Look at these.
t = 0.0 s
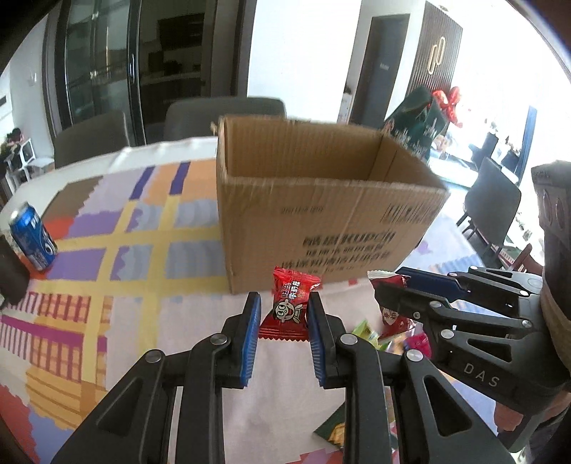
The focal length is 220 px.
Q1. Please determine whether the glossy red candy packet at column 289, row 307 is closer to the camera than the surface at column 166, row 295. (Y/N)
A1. Y

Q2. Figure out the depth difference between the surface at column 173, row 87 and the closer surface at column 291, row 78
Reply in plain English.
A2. About 47.1 in further away.

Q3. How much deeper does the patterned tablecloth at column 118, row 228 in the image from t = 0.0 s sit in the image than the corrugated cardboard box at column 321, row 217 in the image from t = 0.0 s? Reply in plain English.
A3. By about 4.6 in.

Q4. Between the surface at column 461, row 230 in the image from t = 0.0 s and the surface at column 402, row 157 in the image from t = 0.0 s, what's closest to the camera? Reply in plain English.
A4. The surface at column 402, row 157 in the image from t = 0.0 s, I think.

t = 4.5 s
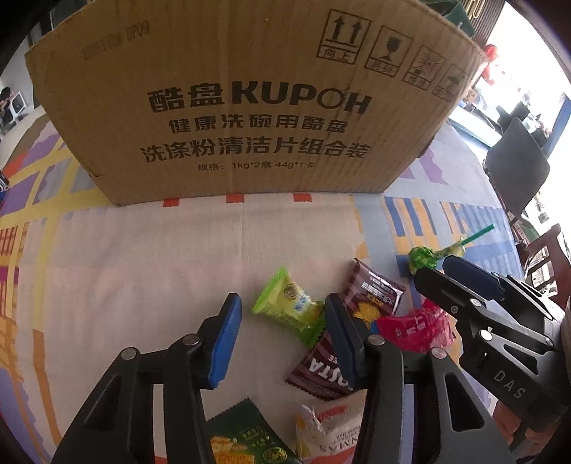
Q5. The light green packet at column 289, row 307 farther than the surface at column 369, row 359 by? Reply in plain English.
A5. I'd say 2.1 in.

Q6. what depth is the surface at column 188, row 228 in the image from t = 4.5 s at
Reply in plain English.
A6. Looks like 5.6 in.

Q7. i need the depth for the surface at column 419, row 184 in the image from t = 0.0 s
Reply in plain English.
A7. That's 9.0 in.

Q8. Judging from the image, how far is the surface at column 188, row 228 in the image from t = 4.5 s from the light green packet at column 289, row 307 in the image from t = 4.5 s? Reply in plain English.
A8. About 3.4 in apart.

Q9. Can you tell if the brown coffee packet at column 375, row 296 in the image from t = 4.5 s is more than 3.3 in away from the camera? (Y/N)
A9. Y

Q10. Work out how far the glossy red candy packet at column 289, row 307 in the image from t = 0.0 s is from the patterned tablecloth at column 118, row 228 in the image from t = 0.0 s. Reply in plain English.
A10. About 12.9 in apart.

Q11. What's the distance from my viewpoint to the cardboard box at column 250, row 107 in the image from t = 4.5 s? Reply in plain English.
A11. Roughly 3.4 in.

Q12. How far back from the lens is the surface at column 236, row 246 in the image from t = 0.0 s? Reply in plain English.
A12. About 6.9 in.

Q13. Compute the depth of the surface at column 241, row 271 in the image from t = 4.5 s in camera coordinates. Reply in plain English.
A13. Its depth is about 5.4 in.

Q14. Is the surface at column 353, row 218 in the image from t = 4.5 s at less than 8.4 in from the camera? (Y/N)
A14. Y

